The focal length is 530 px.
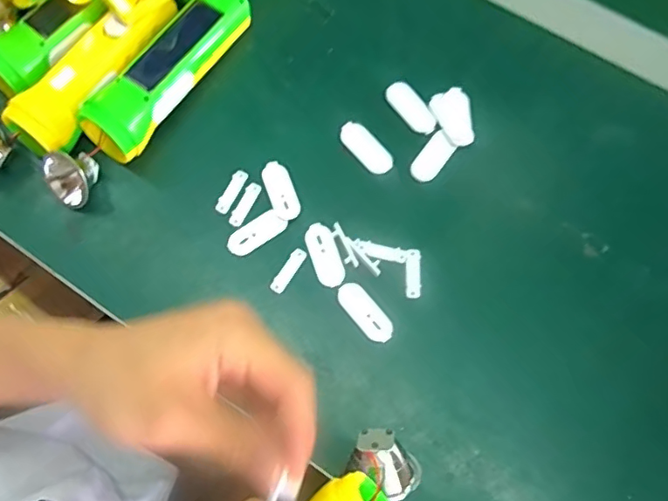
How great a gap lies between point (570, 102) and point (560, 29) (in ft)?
0.257

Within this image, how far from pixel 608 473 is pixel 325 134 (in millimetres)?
320

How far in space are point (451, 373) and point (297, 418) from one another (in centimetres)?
19.3

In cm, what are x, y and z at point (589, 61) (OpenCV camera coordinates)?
(20.9, -15.4, 48.5)

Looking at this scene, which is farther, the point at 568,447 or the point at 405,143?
the point at 405,143

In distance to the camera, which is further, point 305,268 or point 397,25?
point 397,25

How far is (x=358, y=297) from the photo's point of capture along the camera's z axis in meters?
0.395

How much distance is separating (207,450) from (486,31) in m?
0.416

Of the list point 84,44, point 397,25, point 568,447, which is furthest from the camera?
point 397,25

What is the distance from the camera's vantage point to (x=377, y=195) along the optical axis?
1.394 ft

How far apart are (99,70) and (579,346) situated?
0.418m

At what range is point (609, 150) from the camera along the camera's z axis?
17.71 inches

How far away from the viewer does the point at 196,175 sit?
0.421 meters

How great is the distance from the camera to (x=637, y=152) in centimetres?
44.9

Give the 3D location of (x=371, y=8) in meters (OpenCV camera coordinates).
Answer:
(0.030, -0.206, 0.487)

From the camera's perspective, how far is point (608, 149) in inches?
17.73

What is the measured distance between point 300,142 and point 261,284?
121 mm

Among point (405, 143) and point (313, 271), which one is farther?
point (405, 143)

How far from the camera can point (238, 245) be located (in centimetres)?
40.6

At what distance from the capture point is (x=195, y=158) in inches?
16.71

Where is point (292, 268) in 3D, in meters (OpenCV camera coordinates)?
(-0.032, 0.014, 0.402)

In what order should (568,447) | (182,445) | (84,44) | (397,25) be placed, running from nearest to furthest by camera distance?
(182,445) → (568,447) → (84,44) → (397,25)

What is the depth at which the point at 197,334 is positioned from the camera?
0.220 metres
